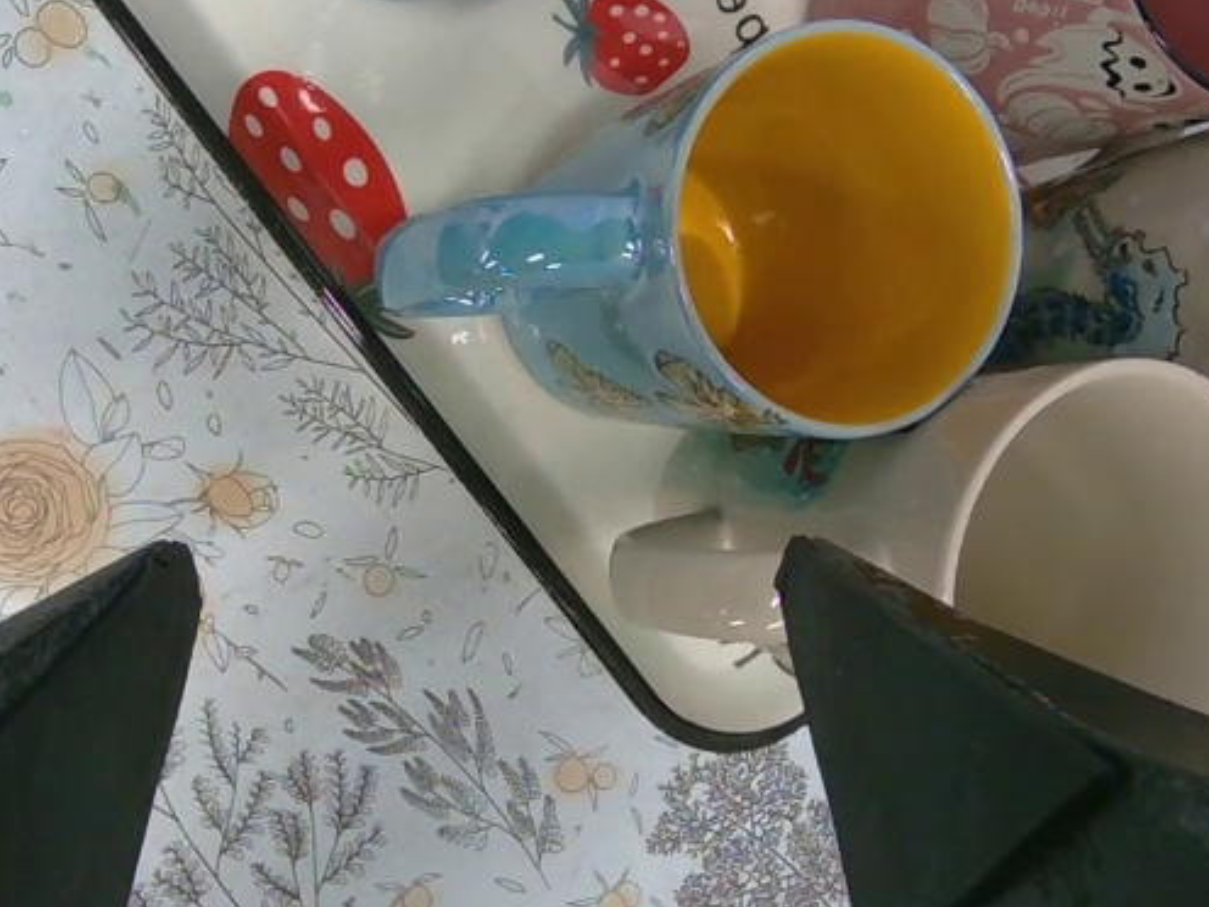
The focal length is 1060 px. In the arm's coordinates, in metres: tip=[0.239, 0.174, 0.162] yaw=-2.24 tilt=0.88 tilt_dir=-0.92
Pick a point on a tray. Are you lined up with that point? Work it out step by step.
Tray: pixel (547, 544)
Spot straight below the gripper: (329, 479)
Offset right in the picture ≈ 0.065 m
Offset up in the picture ≈ -0.021 m
Picture right, in the arm's axes = (cos(yaw), sin(yaw)) = (cos(-2.24), sin(-2.24)) = (-0.620, -0.784)
Picture up, in the arm's axes = (-sin(yaw), cos(yaw)) = (0.784, -0.620)
Move = offset right × picture right + offset up × picture up = 0.065 × (-0.620, -0.784) + (-0.021) × (0.784, -0.620) = (-0.057, -0.038) m
Goal = tip + move = (0.239, 0.174) + (-0.057, -0.038) = (0.182, 0.136) m
Length of the move = √((-0.057)² + (-0.038)²) = 0.069 m
Lined up (within 0.02 m)? 0.069 ≥ 0.02, so no
